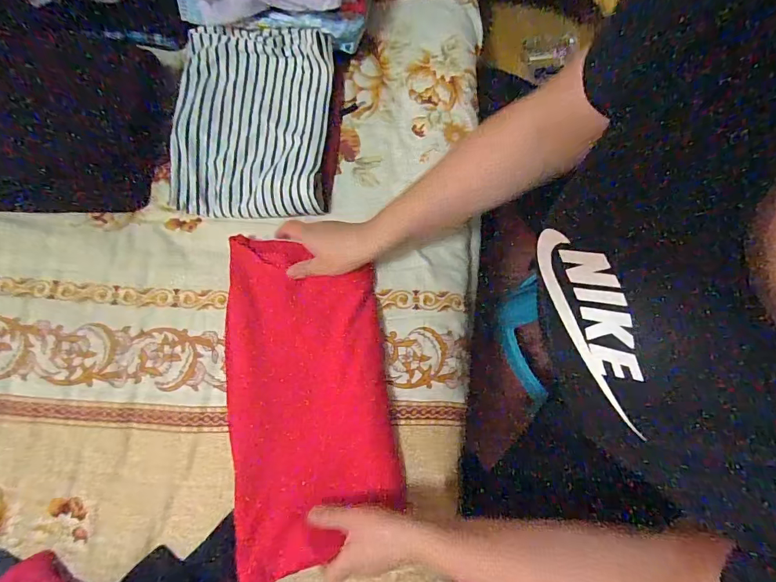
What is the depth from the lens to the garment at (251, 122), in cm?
52.9
